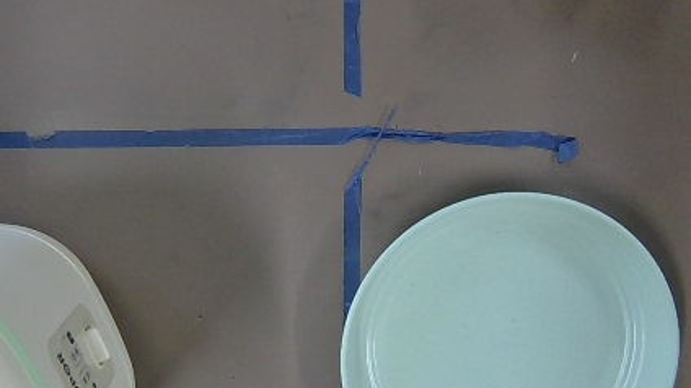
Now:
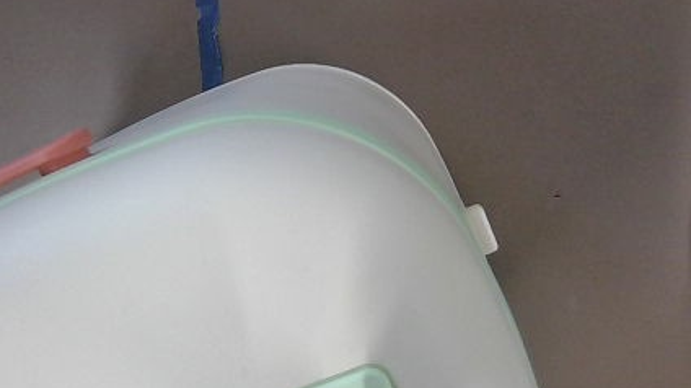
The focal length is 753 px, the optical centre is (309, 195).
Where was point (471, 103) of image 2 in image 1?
[133, 249]
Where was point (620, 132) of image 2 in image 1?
[239, 271]
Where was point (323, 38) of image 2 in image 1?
[23, 202]
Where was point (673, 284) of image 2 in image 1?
[289, 381]
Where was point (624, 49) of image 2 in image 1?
[236, 213]
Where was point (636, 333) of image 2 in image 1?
out of view
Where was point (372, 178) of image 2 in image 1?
out of view
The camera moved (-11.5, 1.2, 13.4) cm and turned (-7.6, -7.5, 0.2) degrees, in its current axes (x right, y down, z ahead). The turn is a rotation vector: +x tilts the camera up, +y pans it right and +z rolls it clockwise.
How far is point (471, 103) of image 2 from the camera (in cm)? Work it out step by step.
Same point in image 1: (133, 249)
Lens distortion: small
Without the rotation = (133, 249) rotated by (7.6, 7.5, -0.2) degrees = (235, 149)
Parallax in x = 235 - 471 = -236 px
Pixels from centre = 235 - 309 = -74 px
Depth = (focal length * move right - pixels from centre * move ahead) / parallax = (753 * (-11.5) - (-74) * 13.4) / (-236) = (-8659.5 - (-991.6)) / (-236) = -7667.9 / (-236) = 32.5 cm
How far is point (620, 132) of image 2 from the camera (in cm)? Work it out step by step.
Same point in image 1: (239, 271)
Lens distortion: small
Without the rotation = (239, 271) rotated by (7.6, 7.5, -0.2) degrees = (338, 171)
Parallax in x = 338 - 620 = -282 px
Pixels from centre = 338 - 309 = 29 px
Depth = (focal length * move right - pixels from centre * move ahead) / parallax = (753 * (-11.5) - 29 * 13.4) / (-282) = (-8659.5 - 388.6) / (-282) = -9048.1 / (-282) = 32.1 cm
